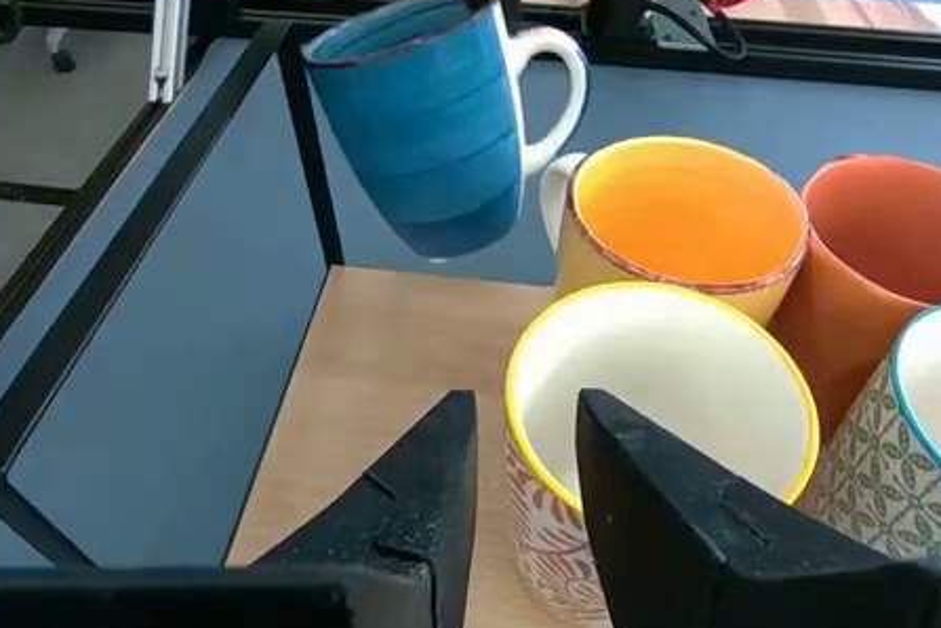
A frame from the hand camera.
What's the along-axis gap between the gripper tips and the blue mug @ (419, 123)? Estimated 18.6 centimetres.
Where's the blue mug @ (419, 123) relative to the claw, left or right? Left for the blue mug @ (419, 123).
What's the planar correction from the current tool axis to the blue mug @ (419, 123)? It's 3.3 centimetres to the left and 2.8 centimetres up.
